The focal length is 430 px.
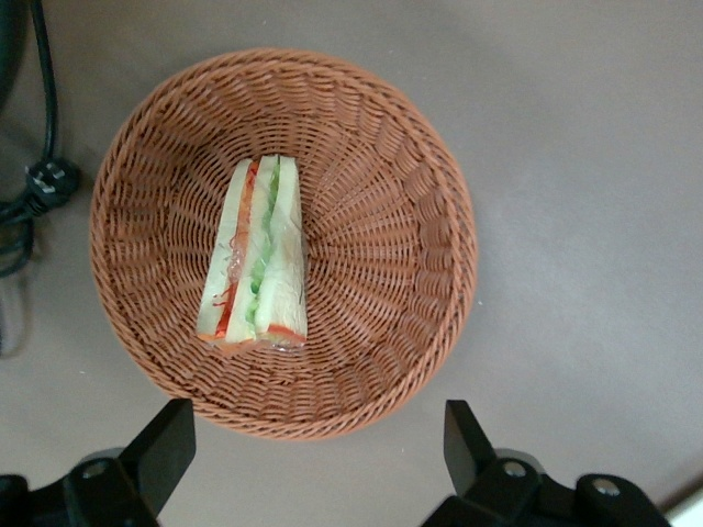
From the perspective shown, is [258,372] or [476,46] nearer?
[476,46]

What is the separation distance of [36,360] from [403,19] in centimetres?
46.0

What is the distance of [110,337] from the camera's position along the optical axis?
404 mm

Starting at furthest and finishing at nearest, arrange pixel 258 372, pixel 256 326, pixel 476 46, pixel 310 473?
pixel 310 473 > pixel 258 372 > pixel 476 46 > pixel 256 326

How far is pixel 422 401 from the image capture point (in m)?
0.382

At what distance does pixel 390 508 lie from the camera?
1.336ft

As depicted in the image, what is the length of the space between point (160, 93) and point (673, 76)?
0.373 m

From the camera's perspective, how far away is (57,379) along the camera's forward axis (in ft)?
1.377

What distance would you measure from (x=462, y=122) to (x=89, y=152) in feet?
1.049

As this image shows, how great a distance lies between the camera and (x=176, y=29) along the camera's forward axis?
34.3 cm

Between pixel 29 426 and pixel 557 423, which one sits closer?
pixel 557 423

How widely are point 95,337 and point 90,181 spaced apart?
0.483ft

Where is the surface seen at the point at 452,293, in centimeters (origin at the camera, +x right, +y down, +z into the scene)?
(6.9, 1.7, 30.2)

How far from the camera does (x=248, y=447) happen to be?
411mm

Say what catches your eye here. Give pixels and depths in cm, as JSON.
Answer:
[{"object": "basket", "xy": [383, 221], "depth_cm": 33.9}, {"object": "sandwich", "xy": [255, 262], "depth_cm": 27.1}]

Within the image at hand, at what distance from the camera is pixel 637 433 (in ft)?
1.204

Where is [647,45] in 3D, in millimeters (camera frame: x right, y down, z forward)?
(215, -164, 311)

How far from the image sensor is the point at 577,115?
0.324m
